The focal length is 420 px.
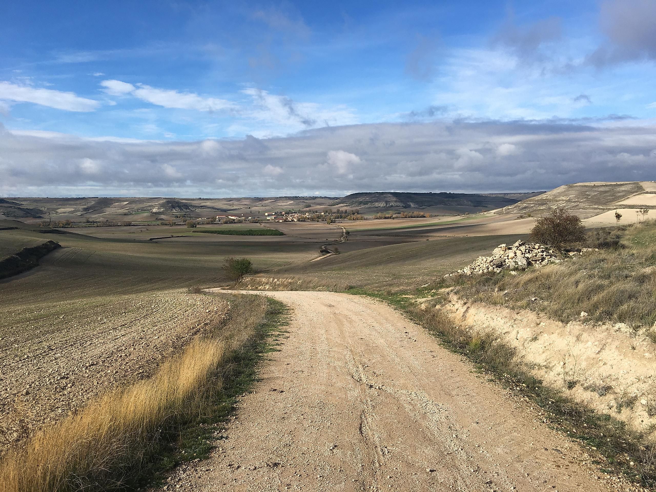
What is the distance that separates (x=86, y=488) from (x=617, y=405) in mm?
9065

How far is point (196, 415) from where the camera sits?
26.8 feet

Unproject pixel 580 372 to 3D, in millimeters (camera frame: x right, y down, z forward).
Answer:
(5611, 2818, 9219)

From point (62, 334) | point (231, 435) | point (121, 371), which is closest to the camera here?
point (231, 435)

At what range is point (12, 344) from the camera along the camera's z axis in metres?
17.0

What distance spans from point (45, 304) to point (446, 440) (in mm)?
33233

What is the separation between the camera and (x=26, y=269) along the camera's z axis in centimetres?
5347

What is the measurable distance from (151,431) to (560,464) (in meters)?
6.79

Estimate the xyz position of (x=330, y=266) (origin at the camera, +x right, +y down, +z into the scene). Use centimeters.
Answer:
(32, 264, 5375)

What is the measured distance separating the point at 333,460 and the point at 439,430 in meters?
2.21

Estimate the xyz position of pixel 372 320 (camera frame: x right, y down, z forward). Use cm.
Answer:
(183, 307, 1719)

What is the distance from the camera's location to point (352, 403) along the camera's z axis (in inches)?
339

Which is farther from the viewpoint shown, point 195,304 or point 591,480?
point 195,304

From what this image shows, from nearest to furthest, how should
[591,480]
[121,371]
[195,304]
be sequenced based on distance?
1. [591,480]
2. [121,371]
3. [195,304]

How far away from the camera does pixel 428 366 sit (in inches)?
437

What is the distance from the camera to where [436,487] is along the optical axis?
5.82 metres

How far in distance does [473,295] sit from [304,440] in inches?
437

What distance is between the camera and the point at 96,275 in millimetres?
52406

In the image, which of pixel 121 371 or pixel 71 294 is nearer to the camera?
pixel 121 371

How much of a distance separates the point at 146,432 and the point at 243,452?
72.3 inches

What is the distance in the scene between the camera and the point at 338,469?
6.21m

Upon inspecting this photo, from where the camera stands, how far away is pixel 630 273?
13.3 m

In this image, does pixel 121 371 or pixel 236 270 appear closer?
pixel 121 371
